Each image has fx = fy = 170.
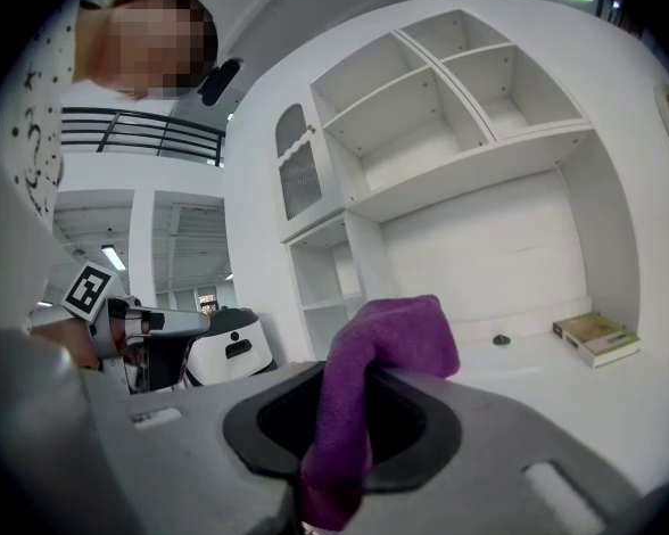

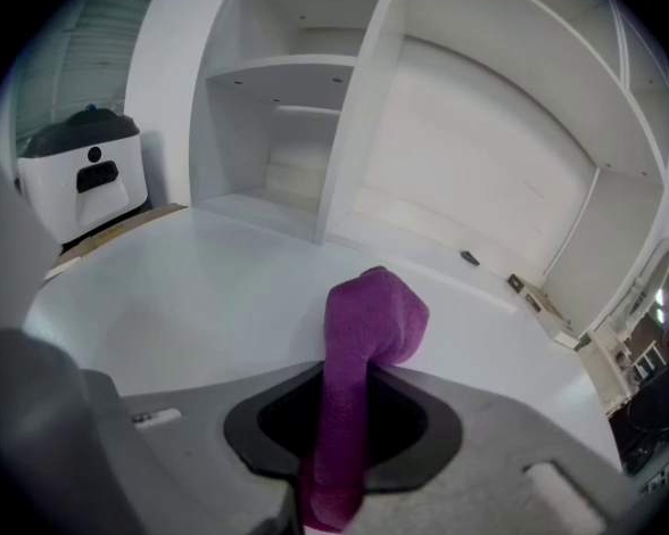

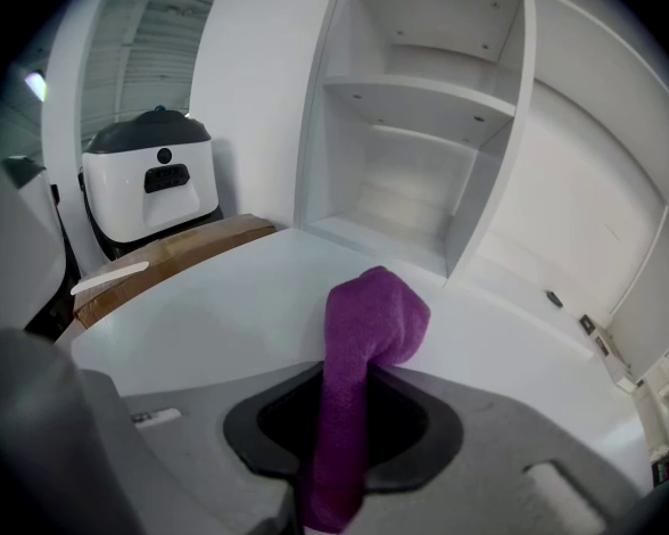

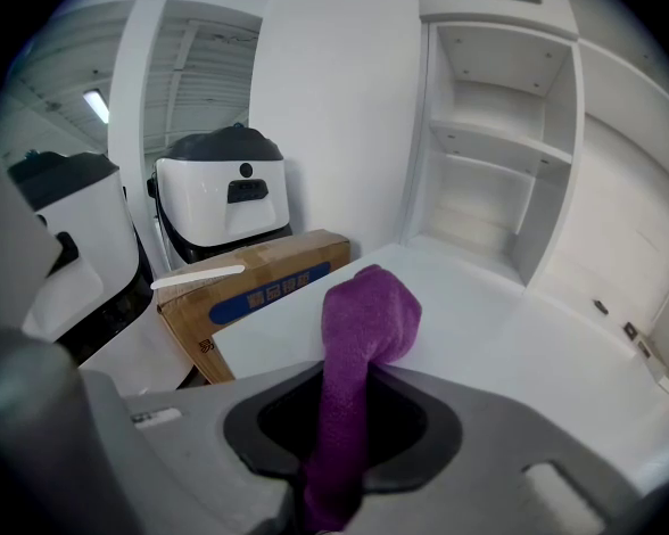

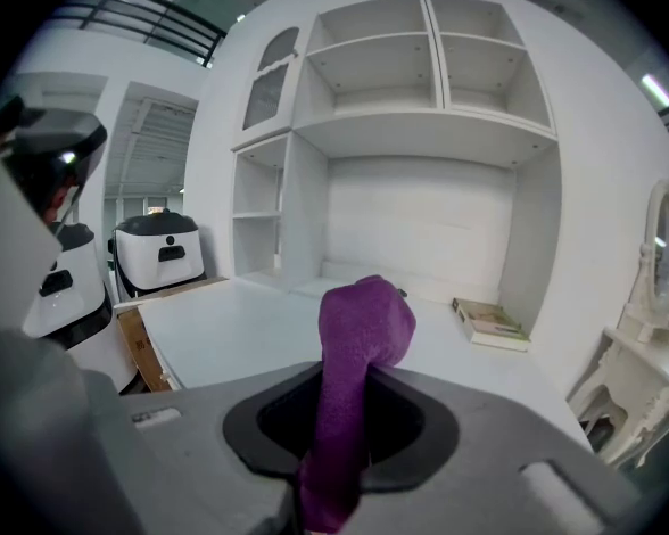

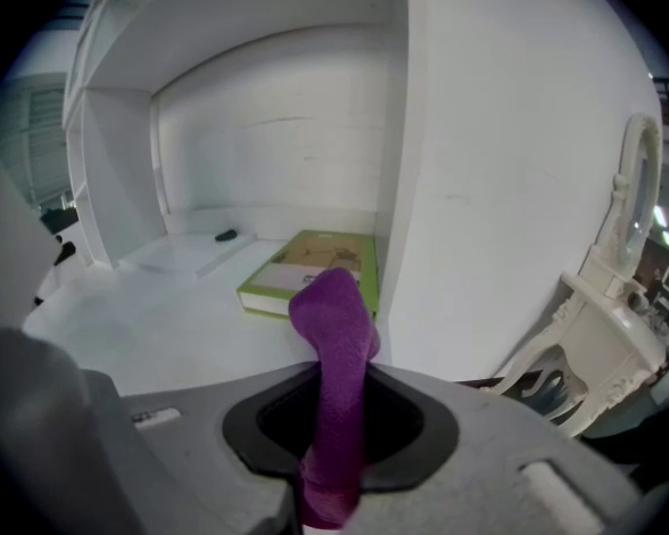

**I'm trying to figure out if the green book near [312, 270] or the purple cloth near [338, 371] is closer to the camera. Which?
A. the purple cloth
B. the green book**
A

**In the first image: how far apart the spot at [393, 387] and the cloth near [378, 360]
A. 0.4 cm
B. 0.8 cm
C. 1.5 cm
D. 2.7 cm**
D

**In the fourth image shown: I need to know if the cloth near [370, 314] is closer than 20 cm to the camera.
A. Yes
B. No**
A

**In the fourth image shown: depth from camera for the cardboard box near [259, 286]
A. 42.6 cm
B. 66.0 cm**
A

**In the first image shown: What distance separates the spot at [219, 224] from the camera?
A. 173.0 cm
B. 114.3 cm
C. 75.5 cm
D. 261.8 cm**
D

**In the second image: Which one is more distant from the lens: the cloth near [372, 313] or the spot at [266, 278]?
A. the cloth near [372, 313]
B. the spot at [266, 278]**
B

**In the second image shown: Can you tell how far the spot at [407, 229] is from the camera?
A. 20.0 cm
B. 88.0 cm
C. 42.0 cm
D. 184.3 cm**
C

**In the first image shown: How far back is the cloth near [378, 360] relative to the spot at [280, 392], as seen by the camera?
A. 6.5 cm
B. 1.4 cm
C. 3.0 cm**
C

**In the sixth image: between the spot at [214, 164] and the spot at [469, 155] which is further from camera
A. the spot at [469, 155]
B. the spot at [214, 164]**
B

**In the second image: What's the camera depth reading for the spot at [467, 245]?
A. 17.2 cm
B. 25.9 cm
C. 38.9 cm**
C

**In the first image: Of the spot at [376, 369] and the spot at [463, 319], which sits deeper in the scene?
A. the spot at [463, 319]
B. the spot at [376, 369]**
A

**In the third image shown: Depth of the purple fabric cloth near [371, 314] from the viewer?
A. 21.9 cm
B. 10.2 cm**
B

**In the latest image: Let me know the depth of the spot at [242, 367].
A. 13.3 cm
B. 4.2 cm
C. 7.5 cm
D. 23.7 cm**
A

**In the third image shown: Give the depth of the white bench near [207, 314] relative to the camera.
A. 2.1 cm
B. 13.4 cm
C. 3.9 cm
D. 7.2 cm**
B

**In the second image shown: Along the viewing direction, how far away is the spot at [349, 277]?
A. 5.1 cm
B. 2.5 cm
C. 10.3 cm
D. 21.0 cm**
D

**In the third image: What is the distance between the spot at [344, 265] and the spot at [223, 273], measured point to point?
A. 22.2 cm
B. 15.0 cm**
B

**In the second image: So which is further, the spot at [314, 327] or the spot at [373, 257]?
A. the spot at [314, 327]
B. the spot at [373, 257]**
B

